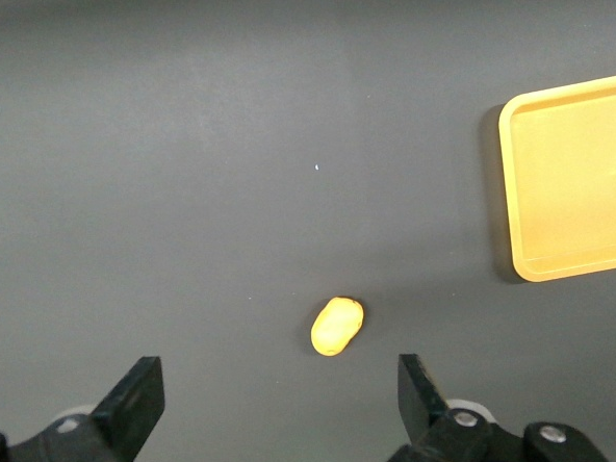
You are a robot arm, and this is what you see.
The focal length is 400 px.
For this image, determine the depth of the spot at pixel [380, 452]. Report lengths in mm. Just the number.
660
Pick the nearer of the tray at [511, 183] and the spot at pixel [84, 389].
tray at [511, 183]
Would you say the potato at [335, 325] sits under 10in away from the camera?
no
